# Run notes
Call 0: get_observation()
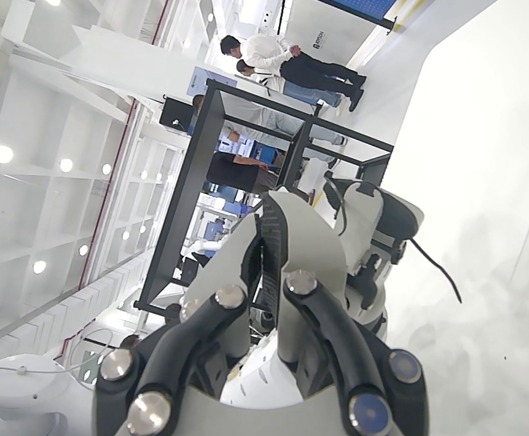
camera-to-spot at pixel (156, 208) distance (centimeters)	571
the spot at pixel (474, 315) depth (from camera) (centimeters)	29
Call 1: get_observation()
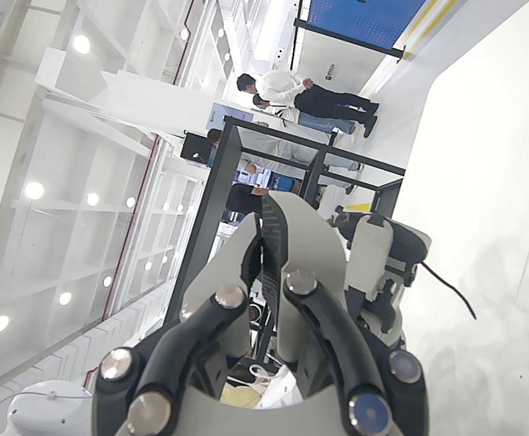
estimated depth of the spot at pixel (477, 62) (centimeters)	45
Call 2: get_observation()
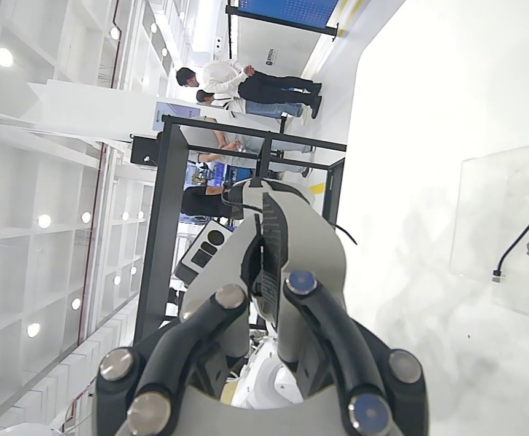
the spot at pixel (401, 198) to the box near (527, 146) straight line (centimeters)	18
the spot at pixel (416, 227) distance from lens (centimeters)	35
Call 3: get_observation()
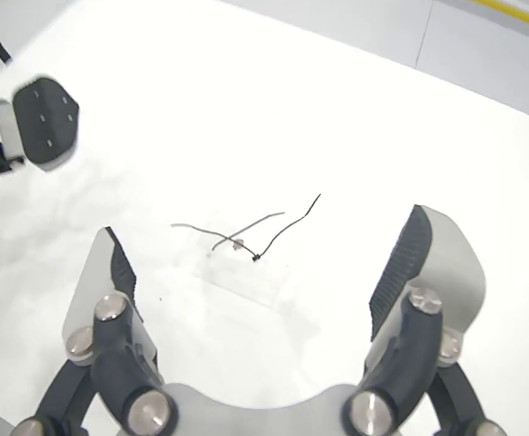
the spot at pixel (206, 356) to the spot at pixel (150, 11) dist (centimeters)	49
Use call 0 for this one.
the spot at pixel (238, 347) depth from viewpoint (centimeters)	9
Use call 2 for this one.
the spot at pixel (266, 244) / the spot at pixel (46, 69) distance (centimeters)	446
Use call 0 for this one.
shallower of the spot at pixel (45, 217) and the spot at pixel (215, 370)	spot at pixel (215, 370)
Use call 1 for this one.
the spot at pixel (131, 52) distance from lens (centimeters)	512
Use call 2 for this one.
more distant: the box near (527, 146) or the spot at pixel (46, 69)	spot at pixel (46, 69)
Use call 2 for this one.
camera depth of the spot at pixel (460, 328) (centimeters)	27
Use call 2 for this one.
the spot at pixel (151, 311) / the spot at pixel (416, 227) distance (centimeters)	83
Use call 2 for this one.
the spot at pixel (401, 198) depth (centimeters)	38
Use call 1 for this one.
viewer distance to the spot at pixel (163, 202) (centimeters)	756
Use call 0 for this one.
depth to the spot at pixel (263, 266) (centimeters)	11
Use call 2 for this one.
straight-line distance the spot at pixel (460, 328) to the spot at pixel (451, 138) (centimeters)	19
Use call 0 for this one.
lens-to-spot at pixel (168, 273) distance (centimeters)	105
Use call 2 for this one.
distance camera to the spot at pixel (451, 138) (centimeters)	29
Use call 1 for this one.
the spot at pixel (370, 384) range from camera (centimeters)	7
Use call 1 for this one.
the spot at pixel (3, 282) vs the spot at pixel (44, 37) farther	spot at pixel (3, 282)
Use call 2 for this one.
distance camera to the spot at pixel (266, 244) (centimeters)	11
